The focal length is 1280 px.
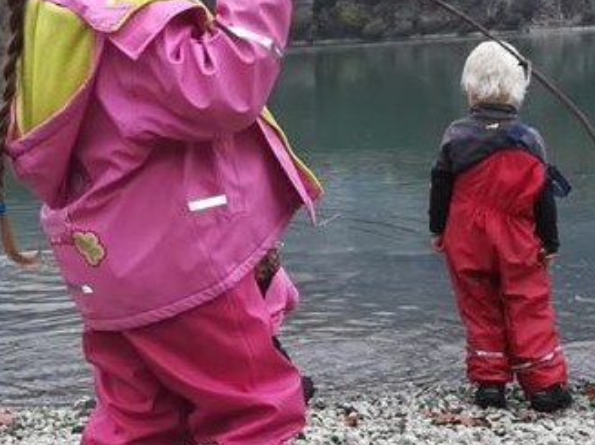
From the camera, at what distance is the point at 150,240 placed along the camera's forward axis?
9.63 ft

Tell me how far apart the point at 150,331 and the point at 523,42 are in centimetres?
5868

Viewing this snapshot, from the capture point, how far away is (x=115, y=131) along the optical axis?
2.92 meters

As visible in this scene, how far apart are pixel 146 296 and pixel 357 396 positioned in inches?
203

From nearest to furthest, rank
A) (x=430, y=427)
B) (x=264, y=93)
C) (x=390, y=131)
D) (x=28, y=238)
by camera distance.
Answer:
(x=264, y=93)
(x=430, y=427)
(x=28, y=238)
(x=390, y=131)

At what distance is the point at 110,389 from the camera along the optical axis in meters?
3.14

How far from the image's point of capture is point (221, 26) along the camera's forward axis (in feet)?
9.37

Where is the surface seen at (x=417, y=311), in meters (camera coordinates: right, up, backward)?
(0.94, -0.71, -10.14)

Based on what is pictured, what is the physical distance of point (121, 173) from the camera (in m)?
2.92

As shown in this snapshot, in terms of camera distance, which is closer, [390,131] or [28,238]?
[28,238]

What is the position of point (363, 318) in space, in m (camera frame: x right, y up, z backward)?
(0.50, -0.75, -9.96)

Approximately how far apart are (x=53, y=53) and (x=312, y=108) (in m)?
25.9

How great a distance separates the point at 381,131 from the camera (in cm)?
2290

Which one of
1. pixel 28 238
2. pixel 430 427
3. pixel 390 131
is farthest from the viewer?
pixel 390 131

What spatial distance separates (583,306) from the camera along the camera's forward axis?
10100 millimetres

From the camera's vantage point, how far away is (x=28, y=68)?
2974 mm

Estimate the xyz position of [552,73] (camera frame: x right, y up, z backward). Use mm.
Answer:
(7187, 4195, -37500)

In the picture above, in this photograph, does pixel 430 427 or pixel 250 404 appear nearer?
pixel 250 404

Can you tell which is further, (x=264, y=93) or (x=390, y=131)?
(x=390, y=131)

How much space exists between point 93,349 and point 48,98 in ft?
2.15

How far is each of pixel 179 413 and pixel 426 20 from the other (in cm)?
7011

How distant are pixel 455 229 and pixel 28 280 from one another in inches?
241

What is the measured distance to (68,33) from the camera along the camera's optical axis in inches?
112
